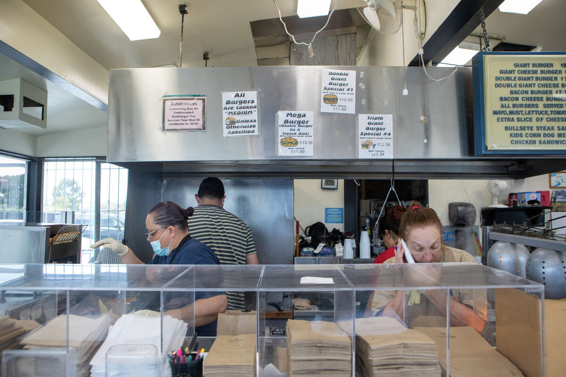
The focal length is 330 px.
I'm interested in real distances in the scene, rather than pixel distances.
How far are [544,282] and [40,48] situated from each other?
3.26m

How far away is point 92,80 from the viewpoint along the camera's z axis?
309 centimetres

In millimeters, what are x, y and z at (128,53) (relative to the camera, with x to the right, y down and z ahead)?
(-1362, -1188, 2893)

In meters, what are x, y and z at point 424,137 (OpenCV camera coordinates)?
(0.79, -0.29, 1.83)

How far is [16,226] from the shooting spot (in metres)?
2.44

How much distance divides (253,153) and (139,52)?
1800 mm

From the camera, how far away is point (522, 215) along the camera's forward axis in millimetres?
4129

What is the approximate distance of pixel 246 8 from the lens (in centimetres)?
240

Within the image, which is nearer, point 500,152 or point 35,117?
point 500,152

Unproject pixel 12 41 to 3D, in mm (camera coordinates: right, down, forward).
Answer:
(-1702, -926, 2061)

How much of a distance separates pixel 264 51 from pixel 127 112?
5.50 ft

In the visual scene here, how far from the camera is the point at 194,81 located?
6.12 ft

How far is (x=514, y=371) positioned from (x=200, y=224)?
5.91 ft

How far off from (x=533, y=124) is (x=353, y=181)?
4.53m

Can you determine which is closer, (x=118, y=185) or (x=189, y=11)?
(x=189, y=11)

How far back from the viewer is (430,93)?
6.03 feet

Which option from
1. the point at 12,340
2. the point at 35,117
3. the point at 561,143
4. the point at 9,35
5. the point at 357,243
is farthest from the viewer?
the point at 357,243

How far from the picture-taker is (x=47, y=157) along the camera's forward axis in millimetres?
5602

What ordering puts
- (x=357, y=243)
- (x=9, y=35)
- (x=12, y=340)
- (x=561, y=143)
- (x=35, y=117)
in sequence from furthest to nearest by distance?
(x=357, y=243), (x=35, y=117), (x=9, y=35), (x=561, y=143), (x=12, y=340)

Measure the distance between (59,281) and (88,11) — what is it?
199cm

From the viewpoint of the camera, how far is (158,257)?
6.73 feet

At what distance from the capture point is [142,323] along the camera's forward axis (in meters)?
1.03
